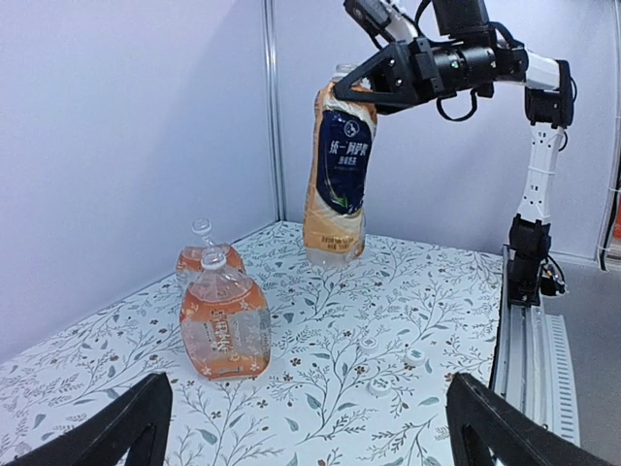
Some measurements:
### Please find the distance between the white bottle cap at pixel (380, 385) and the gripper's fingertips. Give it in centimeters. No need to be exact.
Close to 35cm.

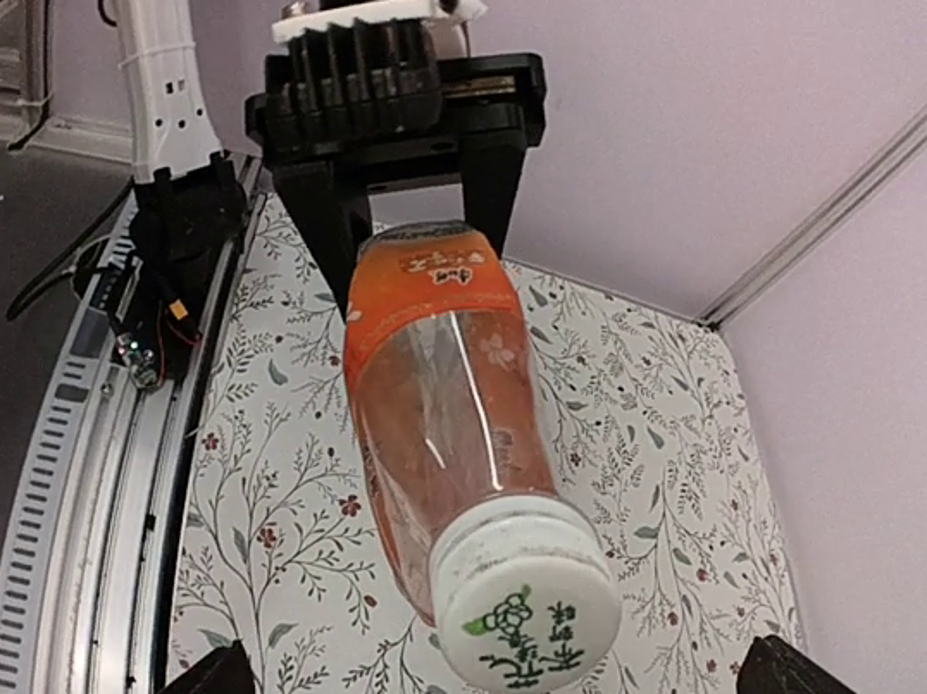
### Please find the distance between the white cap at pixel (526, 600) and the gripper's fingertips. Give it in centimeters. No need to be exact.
Close to 2cm.

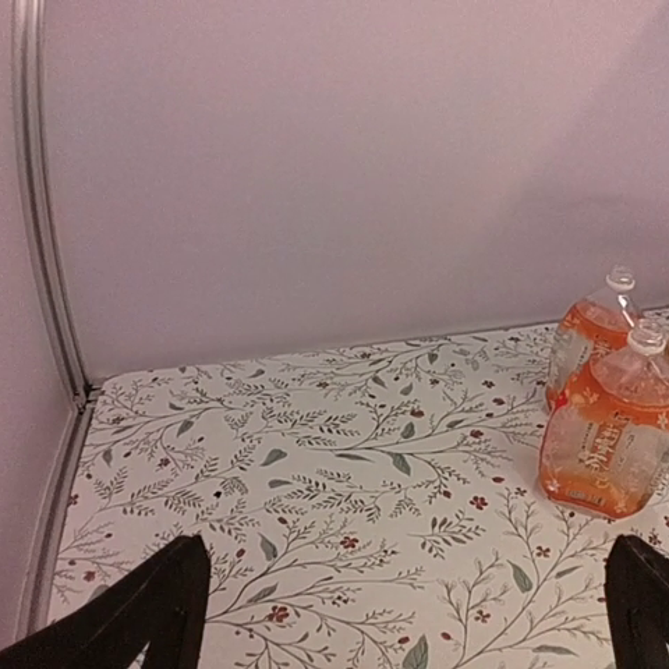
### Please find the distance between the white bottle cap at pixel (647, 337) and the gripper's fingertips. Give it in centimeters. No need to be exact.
Close to 31cm.

